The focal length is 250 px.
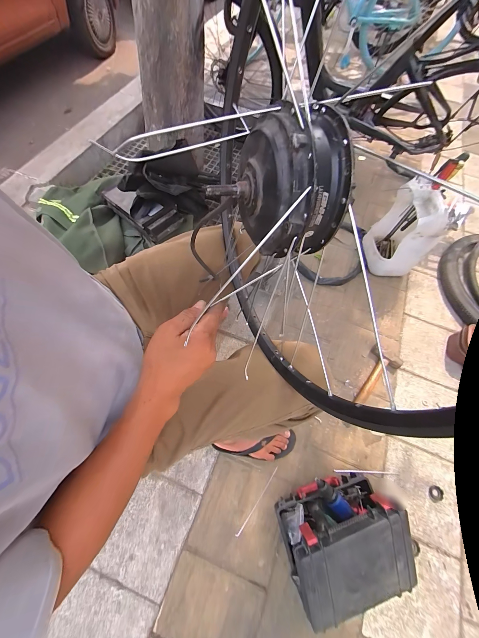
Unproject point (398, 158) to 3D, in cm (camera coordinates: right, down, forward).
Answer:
(89.3, -90.4, 141.1)

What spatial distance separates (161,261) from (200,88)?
3.087 feet

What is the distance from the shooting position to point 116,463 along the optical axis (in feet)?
0.97

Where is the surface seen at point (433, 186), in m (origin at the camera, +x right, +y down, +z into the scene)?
(0.654, -0.448, 0.847)

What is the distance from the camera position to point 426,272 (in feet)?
3.63

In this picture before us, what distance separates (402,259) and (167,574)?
128.7cm

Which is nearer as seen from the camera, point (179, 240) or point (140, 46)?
point (179, 240)

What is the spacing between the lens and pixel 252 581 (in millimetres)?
650

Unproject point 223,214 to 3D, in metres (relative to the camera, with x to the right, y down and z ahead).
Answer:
(-0.034, -0.219, 0.523)

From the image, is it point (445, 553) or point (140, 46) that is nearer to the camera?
point (445, 553)

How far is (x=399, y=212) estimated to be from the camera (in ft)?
3.32

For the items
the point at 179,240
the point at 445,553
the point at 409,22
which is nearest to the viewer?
the point at 179,240

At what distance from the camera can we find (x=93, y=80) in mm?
1917

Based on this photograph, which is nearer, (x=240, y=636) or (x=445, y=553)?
(x=240, y=636)

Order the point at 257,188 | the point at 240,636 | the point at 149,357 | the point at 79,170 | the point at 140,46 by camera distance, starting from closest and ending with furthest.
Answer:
the point at 257,188
the point at 149,357
the point at 240,636
the point at 140,46
the point at 79,170

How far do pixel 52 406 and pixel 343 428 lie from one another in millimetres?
835

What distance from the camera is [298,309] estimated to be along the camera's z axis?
100.9 centimetres

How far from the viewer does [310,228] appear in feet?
0.88

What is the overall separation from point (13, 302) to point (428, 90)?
1587mm

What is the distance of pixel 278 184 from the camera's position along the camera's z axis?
23.9 centimetres

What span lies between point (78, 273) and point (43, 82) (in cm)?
256.1

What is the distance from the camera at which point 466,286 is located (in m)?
1.06

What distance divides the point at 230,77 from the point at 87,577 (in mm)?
1967
